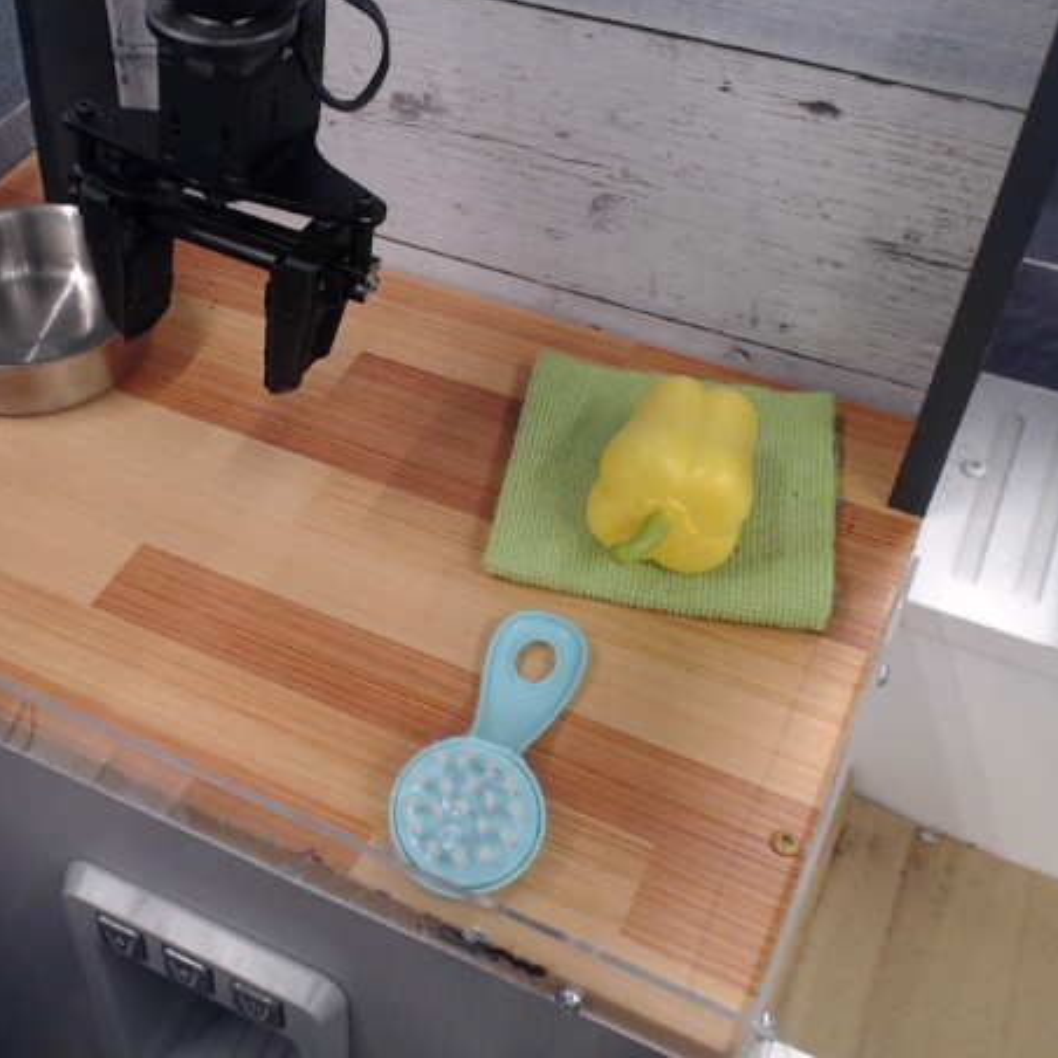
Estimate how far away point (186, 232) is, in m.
0.417
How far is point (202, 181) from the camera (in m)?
0.392
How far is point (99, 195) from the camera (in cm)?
41.3
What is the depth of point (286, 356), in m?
0.415
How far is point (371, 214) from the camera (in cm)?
38.5
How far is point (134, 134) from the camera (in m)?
0.409
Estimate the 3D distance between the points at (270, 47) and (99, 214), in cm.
8.0
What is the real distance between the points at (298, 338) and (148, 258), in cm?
6.3
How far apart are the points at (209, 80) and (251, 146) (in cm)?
2.1
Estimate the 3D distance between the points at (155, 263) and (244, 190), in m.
0.063
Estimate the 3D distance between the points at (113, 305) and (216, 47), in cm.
10.3
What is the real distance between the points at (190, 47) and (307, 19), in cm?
4.4
